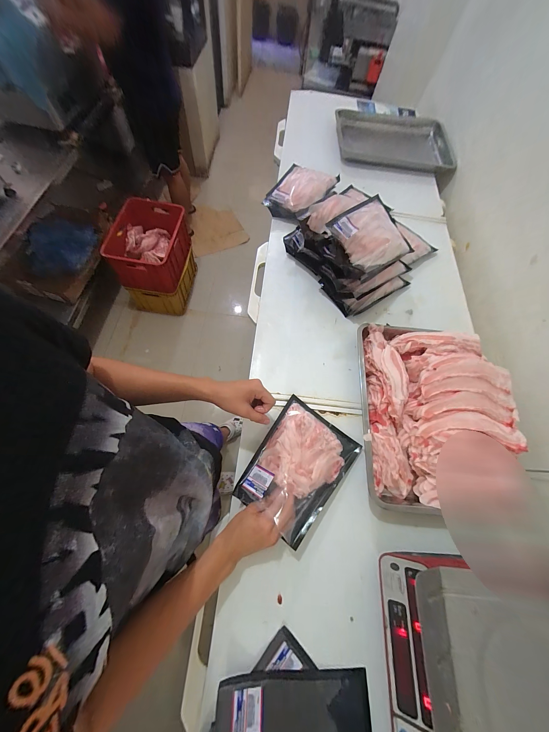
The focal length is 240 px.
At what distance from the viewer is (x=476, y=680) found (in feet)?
1.19

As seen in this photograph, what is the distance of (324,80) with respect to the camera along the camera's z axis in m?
1.70

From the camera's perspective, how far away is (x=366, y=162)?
100.8cm

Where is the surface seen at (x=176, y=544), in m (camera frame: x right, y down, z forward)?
(-0.161, 0.294, 0.398)

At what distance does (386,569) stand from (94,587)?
0.47 metres

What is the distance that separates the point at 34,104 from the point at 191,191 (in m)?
1.14

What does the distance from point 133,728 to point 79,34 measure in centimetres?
336.0

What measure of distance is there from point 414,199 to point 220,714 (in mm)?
1507

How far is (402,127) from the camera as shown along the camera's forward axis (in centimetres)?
109.8

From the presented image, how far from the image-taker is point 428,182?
38.46 inches

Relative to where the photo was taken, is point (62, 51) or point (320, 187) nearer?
point (320, 187)

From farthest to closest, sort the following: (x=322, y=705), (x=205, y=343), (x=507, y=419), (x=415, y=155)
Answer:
(x=205, y=343) > (x=415, y=155) > (x=507, y=419) > (x=322, y=705)

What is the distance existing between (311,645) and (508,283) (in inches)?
42.18

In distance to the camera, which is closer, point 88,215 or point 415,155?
point 415,155

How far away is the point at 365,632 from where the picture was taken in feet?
1.42

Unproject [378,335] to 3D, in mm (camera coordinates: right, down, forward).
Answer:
(279, -82, 644)

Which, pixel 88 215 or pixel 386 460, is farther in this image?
pixel 88 215

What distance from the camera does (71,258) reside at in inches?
57.70

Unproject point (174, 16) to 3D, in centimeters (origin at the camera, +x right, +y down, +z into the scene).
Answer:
(-59.3, -207.3, 143.0)

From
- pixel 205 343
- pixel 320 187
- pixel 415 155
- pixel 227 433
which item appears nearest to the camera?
pixel 320 187

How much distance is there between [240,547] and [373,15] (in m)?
2.62

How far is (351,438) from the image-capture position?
1.856 feet

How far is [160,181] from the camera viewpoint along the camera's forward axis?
5.752 feet
